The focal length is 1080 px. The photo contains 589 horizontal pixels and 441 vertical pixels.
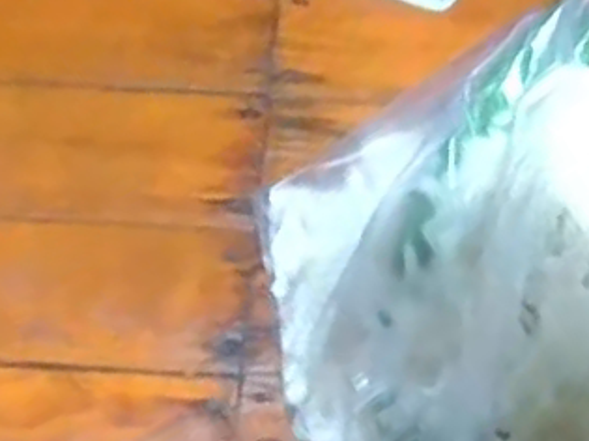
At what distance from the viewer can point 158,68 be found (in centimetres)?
68.4

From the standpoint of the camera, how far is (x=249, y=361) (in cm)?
62.7

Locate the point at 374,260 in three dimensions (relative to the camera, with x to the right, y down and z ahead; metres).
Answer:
(0.042, 0.021, 0.556)

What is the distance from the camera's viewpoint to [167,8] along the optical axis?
69.4 cm

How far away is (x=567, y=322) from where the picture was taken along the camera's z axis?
498mm

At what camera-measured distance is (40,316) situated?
0.643m

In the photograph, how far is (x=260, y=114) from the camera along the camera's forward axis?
0.669 m

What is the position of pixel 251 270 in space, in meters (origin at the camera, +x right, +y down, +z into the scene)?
(-0.025, 0.029, 0.639)

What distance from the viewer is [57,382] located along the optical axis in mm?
630

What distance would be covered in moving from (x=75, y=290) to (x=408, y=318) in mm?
215

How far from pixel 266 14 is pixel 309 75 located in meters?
0.051

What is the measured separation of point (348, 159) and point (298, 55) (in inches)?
3.45

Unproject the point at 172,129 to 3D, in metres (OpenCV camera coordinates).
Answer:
(-0.074, -0.056, 0.674)

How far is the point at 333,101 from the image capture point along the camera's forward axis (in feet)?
2.194

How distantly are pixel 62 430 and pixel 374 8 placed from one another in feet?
1.046

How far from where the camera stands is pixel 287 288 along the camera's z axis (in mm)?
610

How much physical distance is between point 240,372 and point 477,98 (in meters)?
0.210

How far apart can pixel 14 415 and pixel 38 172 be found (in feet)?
0.487
